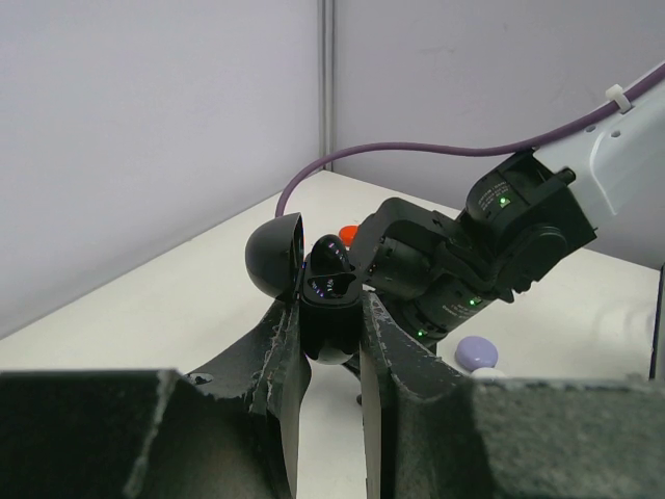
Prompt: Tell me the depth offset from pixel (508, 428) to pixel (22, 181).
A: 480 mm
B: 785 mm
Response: A

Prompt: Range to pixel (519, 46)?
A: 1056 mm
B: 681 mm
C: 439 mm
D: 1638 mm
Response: B

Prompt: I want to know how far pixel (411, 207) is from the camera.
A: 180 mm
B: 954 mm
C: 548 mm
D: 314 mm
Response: D

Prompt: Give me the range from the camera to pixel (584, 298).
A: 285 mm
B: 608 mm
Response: B

